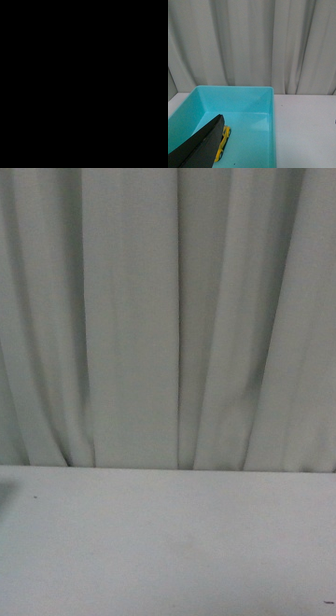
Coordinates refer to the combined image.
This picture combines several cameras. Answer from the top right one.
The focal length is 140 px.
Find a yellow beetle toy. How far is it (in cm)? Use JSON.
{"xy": [223, 143], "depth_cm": 35.1}
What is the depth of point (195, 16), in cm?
39.8
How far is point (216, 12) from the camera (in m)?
0.412
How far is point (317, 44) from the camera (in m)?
0.435
